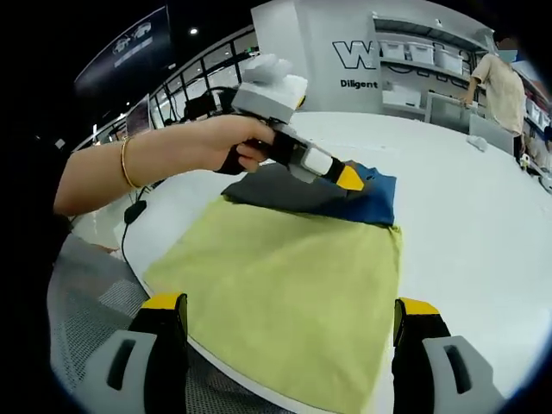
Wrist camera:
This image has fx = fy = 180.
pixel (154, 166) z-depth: 14.4 cm
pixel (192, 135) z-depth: 14.9 cm
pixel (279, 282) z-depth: 20.7 cm
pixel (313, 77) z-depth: 207.3 cm
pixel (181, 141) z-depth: 14.6 cm
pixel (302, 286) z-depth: 19.7 cm
